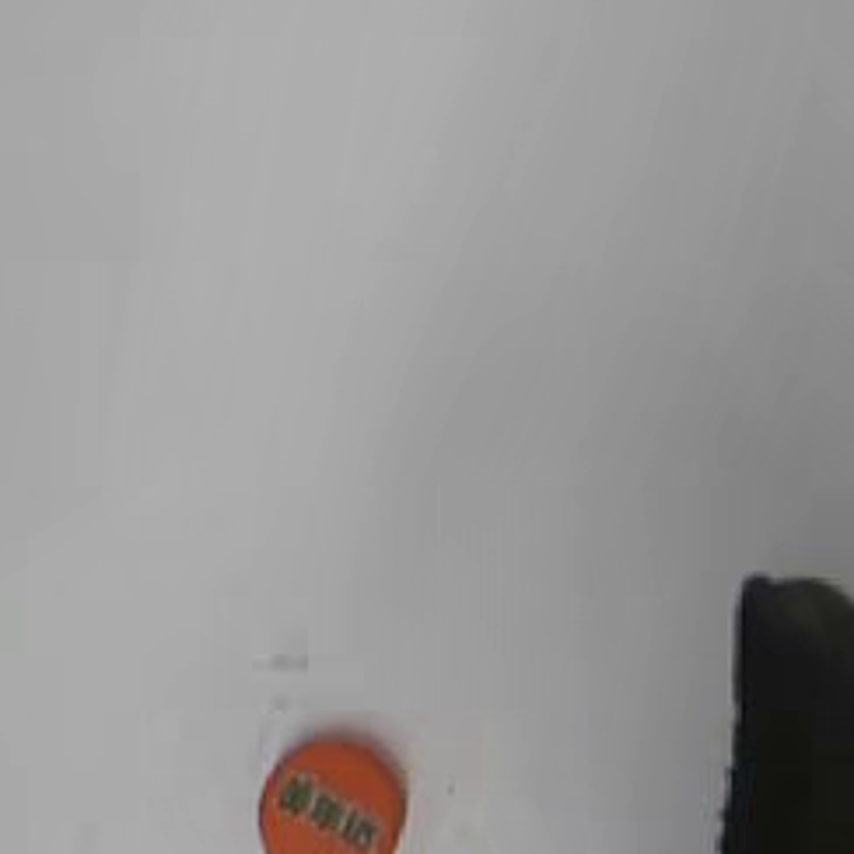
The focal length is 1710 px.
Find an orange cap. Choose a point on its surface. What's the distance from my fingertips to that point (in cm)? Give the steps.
Where the fingertips would meet: pixel (356, 727), depth: about 12.1 cm
Orange cap: pixel (330, 813), depth: about 34.0 cm
Ahead = object depth - fingertip depth = 34.0 - 12.1 = 21.9 cm
Right of the fingertips: about -0.7 cm
Down from the fingertips: about 6.3 cm
Straight-line distance = sqrt(ahead^2 + right^2 + down^2) = sqrt(21.9^2 + (-0.7)^2 + 6.3^2) = 22.8 cm
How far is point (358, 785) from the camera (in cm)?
34.2
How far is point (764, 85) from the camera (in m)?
0.376
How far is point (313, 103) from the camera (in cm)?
38.1
